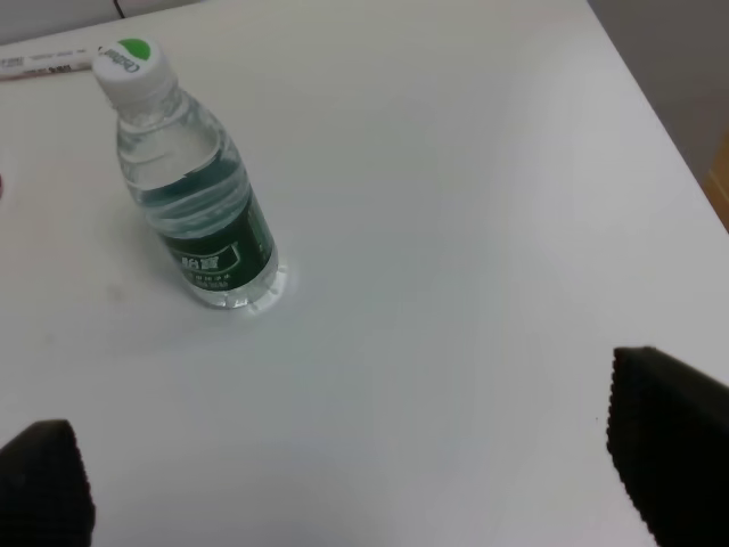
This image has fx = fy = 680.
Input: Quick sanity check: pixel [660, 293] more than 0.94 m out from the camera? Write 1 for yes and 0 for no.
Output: 0
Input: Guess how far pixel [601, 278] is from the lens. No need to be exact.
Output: In this image, the depth of pixel [601, 278] is roughly 0.43 m.
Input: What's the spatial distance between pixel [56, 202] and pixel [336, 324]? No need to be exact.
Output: Measured point to point, pixel [56, 202] and pixel [336, 324] are 0.24 m apart.
